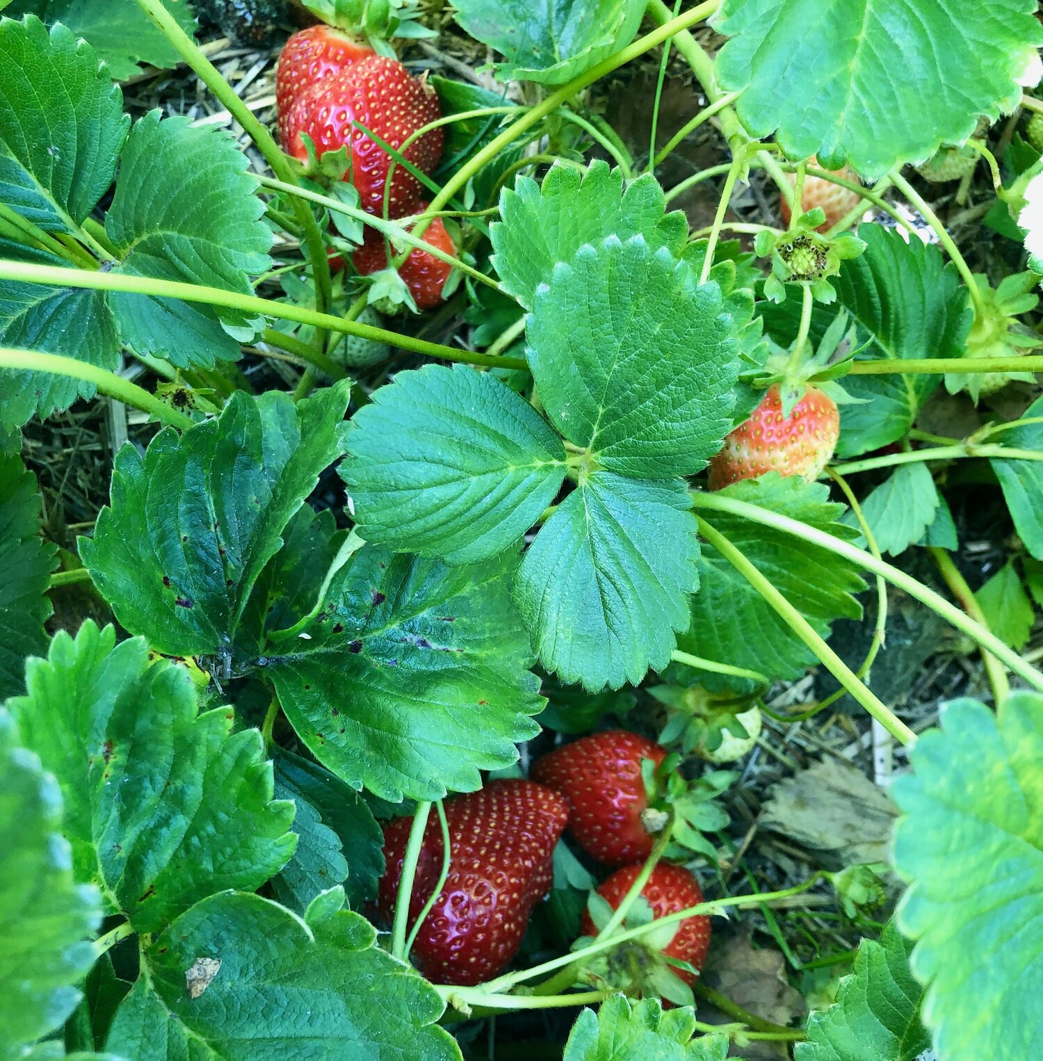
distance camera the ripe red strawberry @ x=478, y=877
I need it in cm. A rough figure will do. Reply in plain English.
The ripe red strawberry @ x=478, y=877 has a depth from the camera of 34 cm.
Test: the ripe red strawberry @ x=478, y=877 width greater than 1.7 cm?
yes
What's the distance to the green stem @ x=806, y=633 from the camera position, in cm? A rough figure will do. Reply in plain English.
The green stem @ x=806, y=633 appears at a camera distance of 30 cm.
